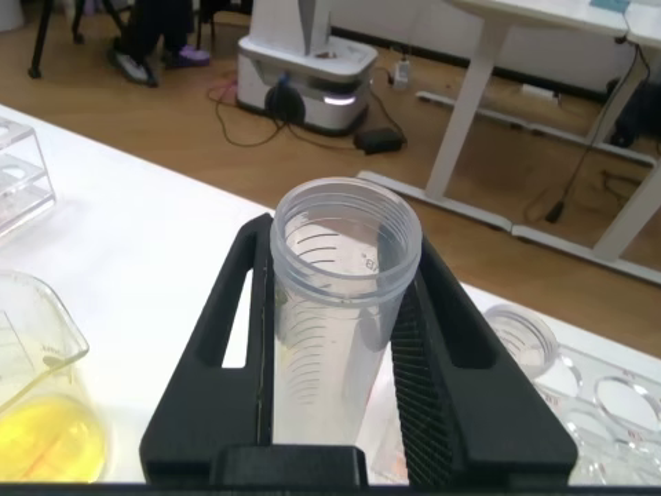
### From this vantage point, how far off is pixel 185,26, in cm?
221.2

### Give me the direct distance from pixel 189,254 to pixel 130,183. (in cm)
11.6

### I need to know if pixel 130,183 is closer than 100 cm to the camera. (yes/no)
Yes

